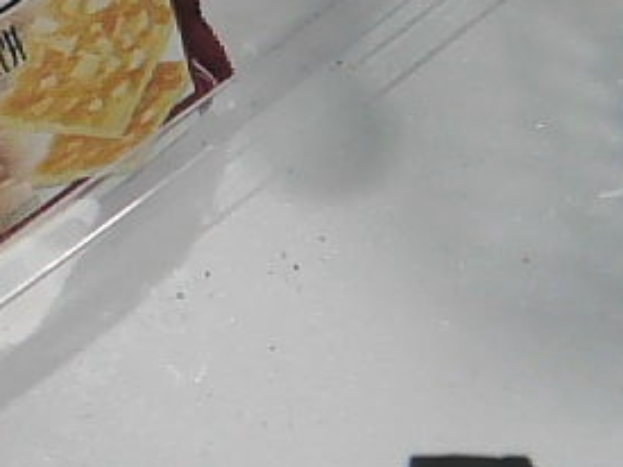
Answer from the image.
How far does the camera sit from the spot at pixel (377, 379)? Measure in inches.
14.2

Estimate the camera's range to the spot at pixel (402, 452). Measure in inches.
13.8

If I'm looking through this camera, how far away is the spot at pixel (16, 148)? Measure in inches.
13.2

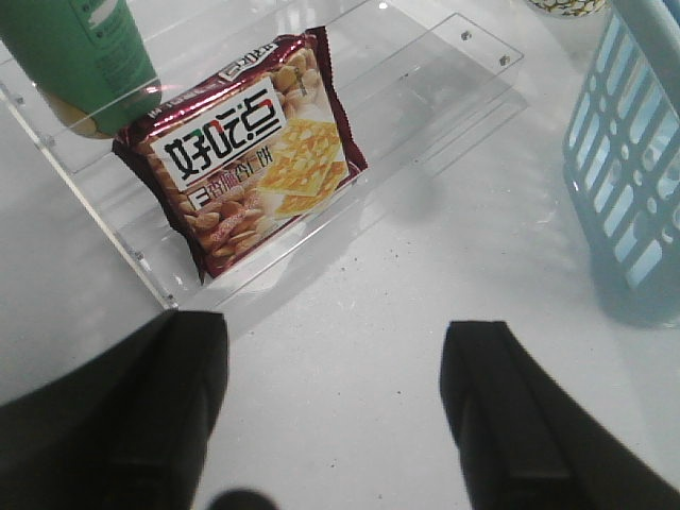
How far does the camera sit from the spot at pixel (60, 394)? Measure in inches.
3.1

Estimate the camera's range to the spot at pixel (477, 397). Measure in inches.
3.5

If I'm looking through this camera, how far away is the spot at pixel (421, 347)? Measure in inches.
13.6

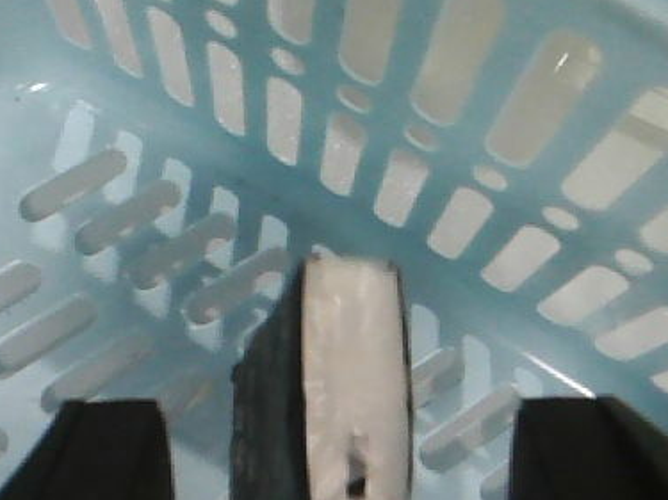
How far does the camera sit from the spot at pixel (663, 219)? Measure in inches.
7.4

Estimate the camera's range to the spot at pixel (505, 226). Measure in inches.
9.1

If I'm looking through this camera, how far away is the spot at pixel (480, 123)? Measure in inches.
7.6

